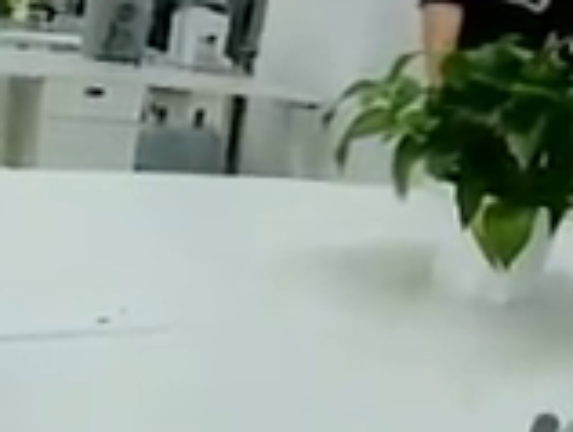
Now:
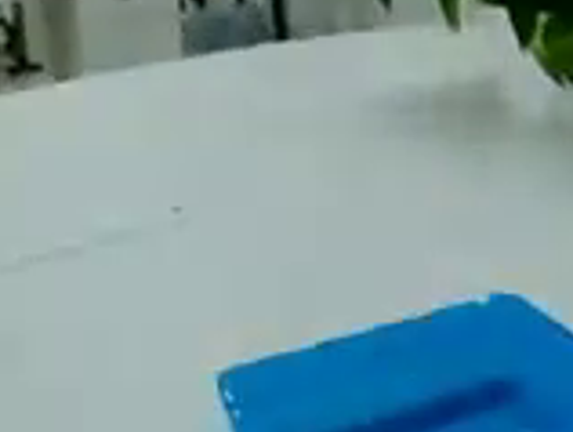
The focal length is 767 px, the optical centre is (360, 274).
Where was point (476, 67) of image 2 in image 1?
[416, 237]
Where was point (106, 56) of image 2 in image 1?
[61, 150]
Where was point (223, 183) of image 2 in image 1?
[153, 305]
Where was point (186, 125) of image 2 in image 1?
[128, 240]
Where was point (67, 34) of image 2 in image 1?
[26, 119]
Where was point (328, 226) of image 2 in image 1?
[247, 368]
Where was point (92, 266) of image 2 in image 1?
[15, 359]
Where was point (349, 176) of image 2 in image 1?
[276, 322]
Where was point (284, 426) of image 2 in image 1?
out of view
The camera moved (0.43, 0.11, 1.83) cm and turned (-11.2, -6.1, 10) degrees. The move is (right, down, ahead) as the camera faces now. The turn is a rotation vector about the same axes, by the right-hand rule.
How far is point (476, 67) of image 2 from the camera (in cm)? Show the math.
Same point in image 1: (416, 237)
Lens distortion: too large to triangulate
Depth: about 108.5 cm
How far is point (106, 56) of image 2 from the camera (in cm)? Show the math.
Same point in image 1: (61, 150)
Lens distortion: too large to triangulate
Depth: about 253.0 cm
